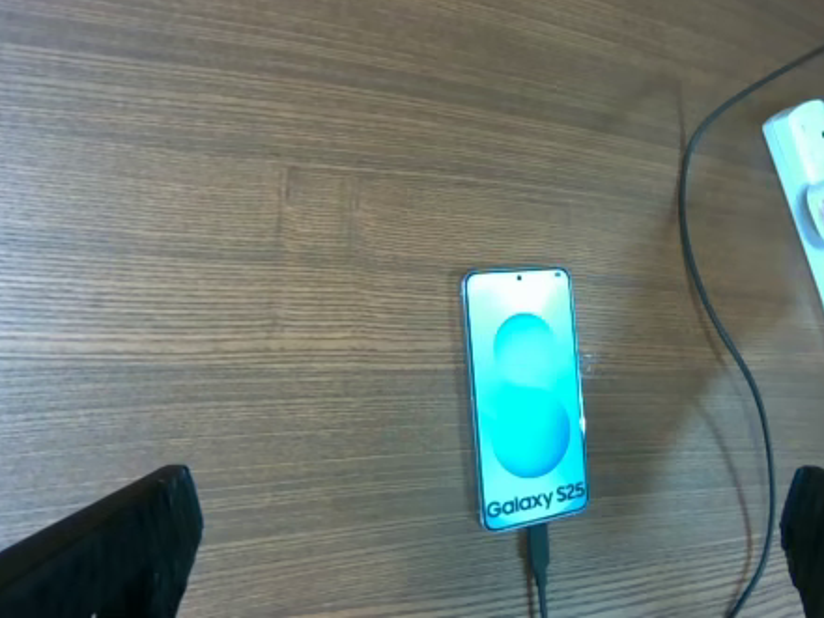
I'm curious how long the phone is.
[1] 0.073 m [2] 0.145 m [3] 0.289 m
[2]
